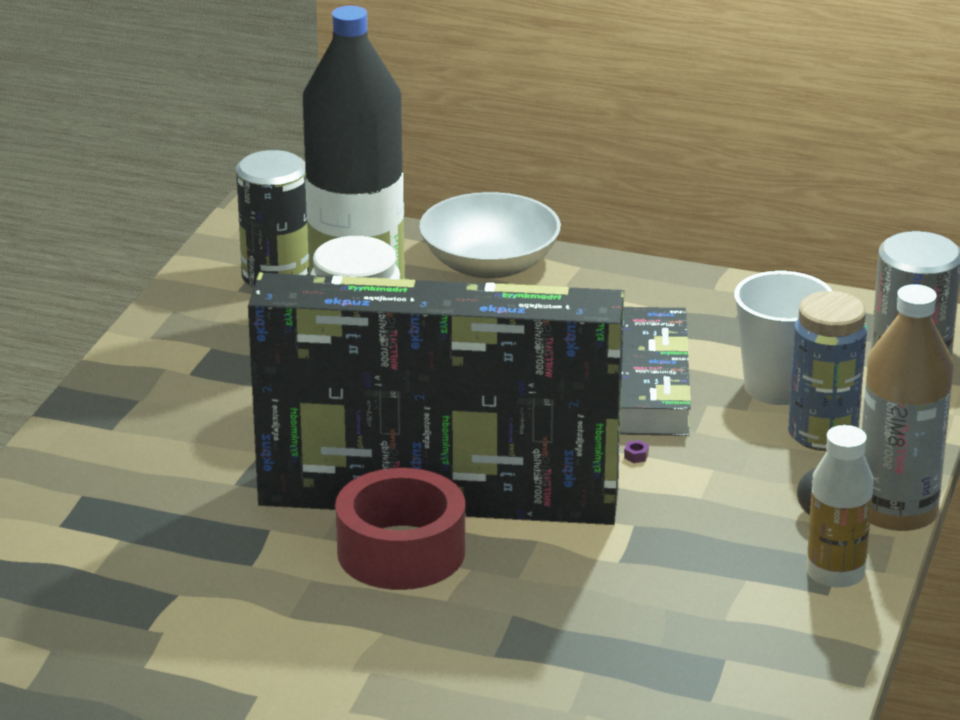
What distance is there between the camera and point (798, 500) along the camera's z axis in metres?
2.261

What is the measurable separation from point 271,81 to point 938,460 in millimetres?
2891

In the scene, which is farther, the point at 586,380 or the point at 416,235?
the point at 416,235

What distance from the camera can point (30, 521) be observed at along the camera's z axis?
7.436 ft

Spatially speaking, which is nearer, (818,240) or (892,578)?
(892,578)

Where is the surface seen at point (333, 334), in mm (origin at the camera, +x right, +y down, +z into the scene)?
(-118, -20, 2191)

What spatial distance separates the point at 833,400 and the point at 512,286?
0.311 metres

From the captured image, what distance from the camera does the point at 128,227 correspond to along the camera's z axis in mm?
4482

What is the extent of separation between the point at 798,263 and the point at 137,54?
2.393 m

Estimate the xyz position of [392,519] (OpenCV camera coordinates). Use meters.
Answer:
(-0.072, 0.132, 2.256)

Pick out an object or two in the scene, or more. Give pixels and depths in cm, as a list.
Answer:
- can (272, 215): 254.7 cm
- bottle (840, 511): 214.8 cm

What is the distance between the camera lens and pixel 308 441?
7.371 ft

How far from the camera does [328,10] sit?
9.696ft

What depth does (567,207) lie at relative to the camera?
9.785 ft

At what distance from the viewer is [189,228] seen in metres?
4.478

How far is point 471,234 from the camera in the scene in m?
2.674

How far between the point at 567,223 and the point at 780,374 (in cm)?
63.7
